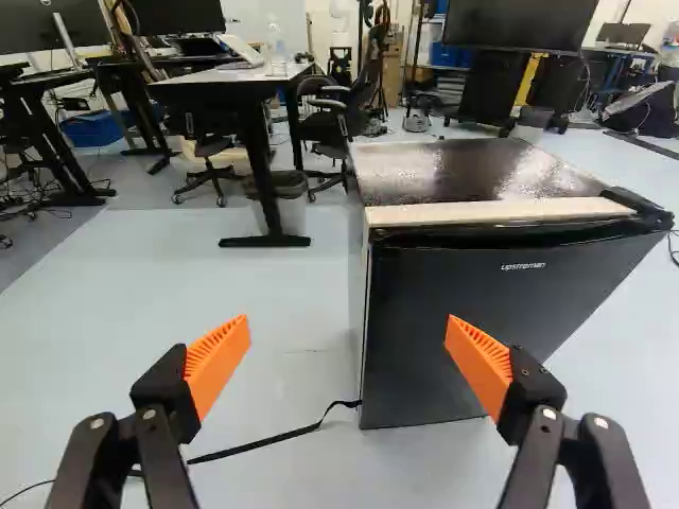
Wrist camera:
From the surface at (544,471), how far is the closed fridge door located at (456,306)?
~378 mm
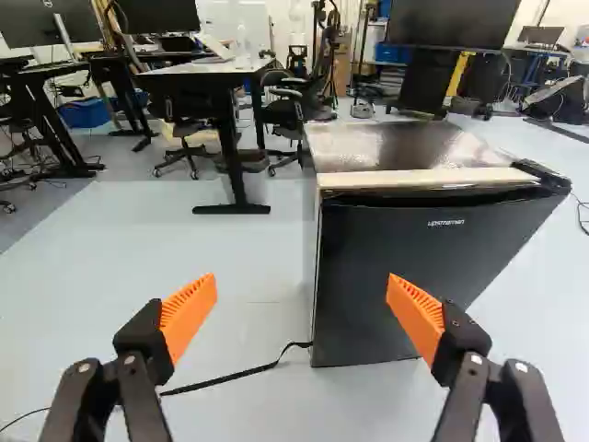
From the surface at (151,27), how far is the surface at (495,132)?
~4301 mm
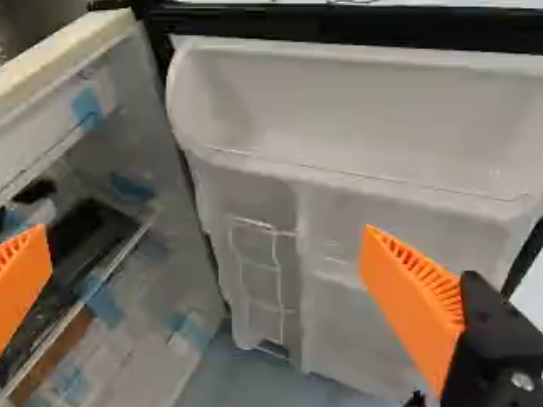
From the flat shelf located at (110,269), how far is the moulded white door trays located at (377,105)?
~490 mm
